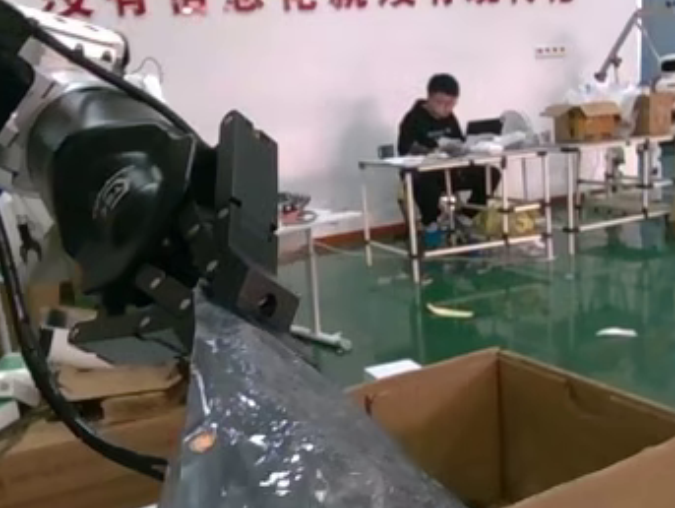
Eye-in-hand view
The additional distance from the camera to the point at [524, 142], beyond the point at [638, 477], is 13.7 ft.
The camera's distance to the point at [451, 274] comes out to 15.1 ft.
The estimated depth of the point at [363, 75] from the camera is 17.6 ft.
